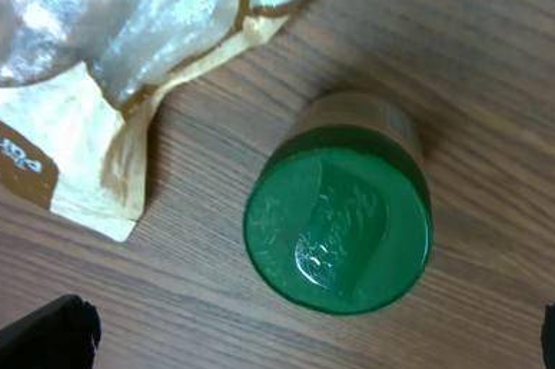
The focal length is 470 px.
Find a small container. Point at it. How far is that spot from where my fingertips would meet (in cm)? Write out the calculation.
Where the fingertips would meet: pixel (328, 322), depth ≈ 9.5 cm
Small container: pixel (338, 213), depth ≈ 15.5 cm
Ahead = object depth - fingertip depth = 15.5 - 9.5 = 6.0 cm
Right of the fingertips ≈ 0.3 cm
Down from the fingertips ≈ -1.4 cm
Straight-line distance = √(ahead² + right² + down²) = √(6.0² + 0.3² + (-1.4)²) = 6.2 cm
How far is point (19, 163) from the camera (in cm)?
22.6
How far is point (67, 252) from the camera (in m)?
0.28
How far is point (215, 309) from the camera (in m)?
0.28
